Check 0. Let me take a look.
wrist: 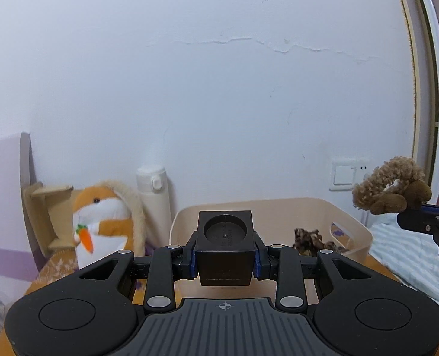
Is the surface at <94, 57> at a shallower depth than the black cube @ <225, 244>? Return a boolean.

false

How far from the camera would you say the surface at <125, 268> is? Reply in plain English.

Measured from the camera, the surface at <125, 268> is 8 cm away.

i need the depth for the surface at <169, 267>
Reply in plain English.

The scene depth at the surface at <169, 267> is 8 cm.

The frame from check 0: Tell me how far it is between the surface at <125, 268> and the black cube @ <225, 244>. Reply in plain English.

The direct distance between the surface at <125, 268> and the black cube @ <225, 244> works out to 5 cm.

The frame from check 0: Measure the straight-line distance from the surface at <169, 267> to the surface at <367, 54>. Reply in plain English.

From the surface at <169, 267> to the surface at <367, 54> it is 71 cm.

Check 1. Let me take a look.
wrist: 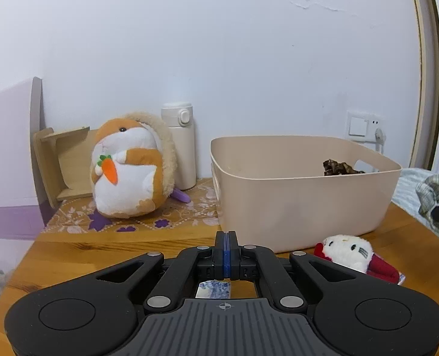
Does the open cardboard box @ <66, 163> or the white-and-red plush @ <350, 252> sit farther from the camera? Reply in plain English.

Ranking the open cardboard box @ <66, 163> and the white-and-red plush @ <350, 252> by depth, the farther comes out as the open cardboard box.

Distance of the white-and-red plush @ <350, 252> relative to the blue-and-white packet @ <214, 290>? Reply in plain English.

The white-and-red plush @ <350, 252> lies at a distance from the blue-and-white packet @ <214, 290> of about 15 cm.

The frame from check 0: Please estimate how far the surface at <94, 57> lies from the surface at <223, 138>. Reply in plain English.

The vector from the surface at <94, 57> to the surface at <223, 138> has a length of 36 cm.

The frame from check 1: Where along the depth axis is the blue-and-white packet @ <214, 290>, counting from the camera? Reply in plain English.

The camera is separated from the blue-and-white packet @ <214, 290> by 21 cm.

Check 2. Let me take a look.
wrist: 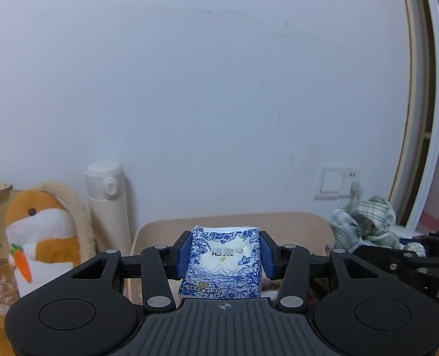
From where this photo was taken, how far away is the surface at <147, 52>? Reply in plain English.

Judging by eye, the surface at <147, 52> is 31 cm from the camera.

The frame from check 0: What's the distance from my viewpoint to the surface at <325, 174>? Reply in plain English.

The scene depth at the surface at <325, 174> is 55 cm.

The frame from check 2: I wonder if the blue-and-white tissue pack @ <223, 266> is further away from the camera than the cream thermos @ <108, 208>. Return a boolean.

false

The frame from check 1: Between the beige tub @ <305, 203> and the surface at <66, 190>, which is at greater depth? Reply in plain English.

Comparing the beige tub @ <305, 203> with the surface at <66, 190>, the object at greater depth is the surface at <66, 190>.

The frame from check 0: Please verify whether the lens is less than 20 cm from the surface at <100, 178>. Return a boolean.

false

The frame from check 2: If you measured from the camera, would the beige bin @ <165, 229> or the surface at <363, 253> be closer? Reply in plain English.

Of the beige bin @ <165, 229> and the surface at <363, 253>, the lower depth value goes to the surface at <363, 253>.

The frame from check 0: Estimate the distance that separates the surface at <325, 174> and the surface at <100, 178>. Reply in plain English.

In the real scene, the surface at <325, 174> and the surface at <100, 178> are separated by 56 cm, point to point.

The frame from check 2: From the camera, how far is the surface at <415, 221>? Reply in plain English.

The surface at <415, 221> sits 53 cm from the camera.

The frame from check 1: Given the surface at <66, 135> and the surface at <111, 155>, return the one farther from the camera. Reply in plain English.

Ranking the surface at <66, 135> and the surface at <111, 155> by depth, the farther comes out as the surface at <66, 135>.

